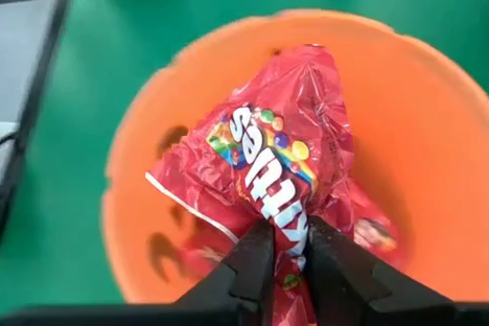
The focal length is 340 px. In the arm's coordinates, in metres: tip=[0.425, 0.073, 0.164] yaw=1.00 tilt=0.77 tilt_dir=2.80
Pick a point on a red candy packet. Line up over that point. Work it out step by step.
Red candy packet: pixel (279, 150)
Going straight down, the gripper lands at: (285, 239)
Error right in the picture ≈ 0.000 m
Error up in the picture ≈ 0.024 m
Picture right, in the arm's axes = (cos(yaw), sin(yaw)) = (cos(1.00), sin(1.00)) = (0.540, 0.841)
Picture up, in the arm's axes = (-sin(yaw), cos(yaw)) = (-0.841, 0.540)
Move = error right × picture right + error up × picture up = 0.000 × (0.540, 0.841) + 0.024 × (-0.841, 0.540) = (-0.020, 0.013) m
Goal = tip + move = (0.425, 0.073) + (-0.020, 0.013) = (0.405, 0.086) m
Length of the move = √((-0.020)² + 0.013²) = 0.024 m
Lined up before moving (within 0.02 m)? 0.024 ≥ 0.02, so no
